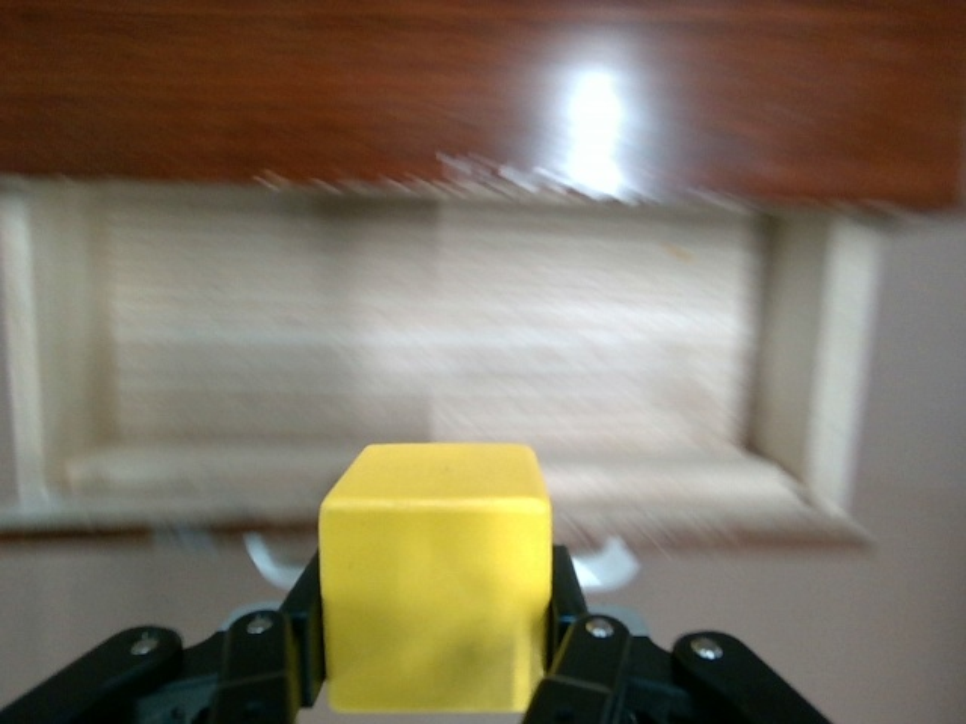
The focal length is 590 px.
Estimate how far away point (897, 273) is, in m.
0.340
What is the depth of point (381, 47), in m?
0.172
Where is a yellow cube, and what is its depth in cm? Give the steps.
Pixel: (433, 528)
Opposite edges: (322, 577), (550, 577)
Span in pixels = 550 - 322 = 228 px
Physical span ≈ 5.1 cm
Depth = focal length * physical span / span in pixels = 590 * 5.1 / 228 = 13.2 cm
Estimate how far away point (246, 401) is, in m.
0.266
